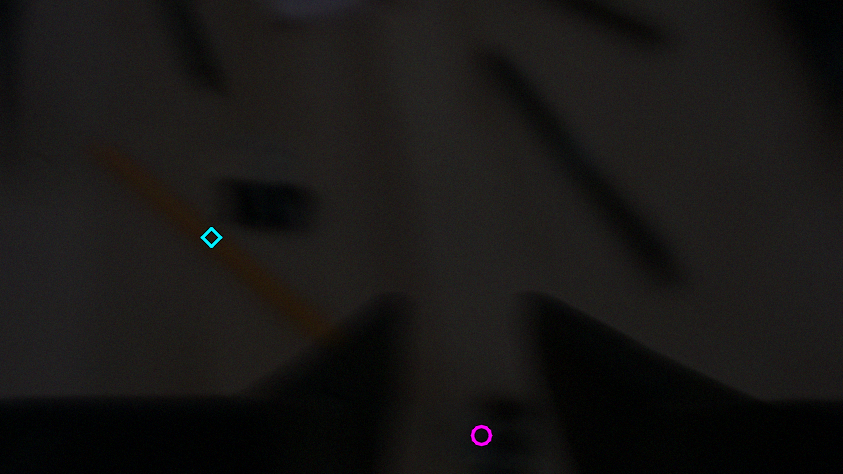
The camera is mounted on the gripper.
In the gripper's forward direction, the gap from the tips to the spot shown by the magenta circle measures 3.0 centimetres.
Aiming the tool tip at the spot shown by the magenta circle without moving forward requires 1.1 centimetres right and 7.1 centimetres down.
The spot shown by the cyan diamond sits 18.0 centimetres from the camera.
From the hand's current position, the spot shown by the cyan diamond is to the left.
